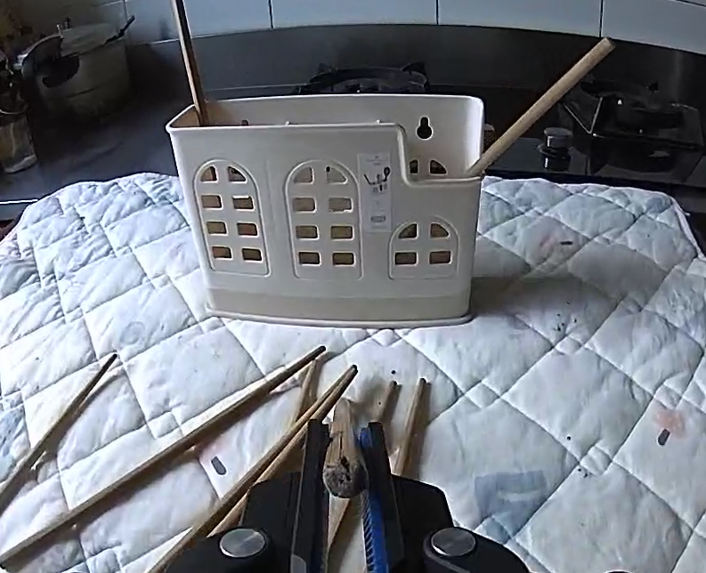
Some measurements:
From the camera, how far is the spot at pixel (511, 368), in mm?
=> 338 mm.
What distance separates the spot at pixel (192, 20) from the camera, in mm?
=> 1028 mm.
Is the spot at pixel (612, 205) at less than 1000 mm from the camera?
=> Yes.
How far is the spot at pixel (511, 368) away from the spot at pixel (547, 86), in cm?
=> 84.1 cm.
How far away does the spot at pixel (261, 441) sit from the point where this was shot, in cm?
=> 29.7 cm.
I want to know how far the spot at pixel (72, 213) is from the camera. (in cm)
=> 56.7 cm.
